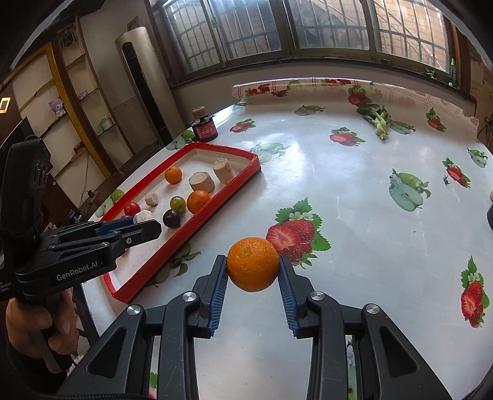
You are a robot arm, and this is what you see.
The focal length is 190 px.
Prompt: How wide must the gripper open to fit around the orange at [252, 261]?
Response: About 3.1 centimeters.

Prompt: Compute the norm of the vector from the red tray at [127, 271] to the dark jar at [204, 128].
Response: Around 36.4 centimeters.

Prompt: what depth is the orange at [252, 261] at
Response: The orange at [252, 261] sits about 10.3 centimeters away.

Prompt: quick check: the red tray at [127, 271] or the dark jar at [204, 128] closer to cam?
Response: Should be the red tray.

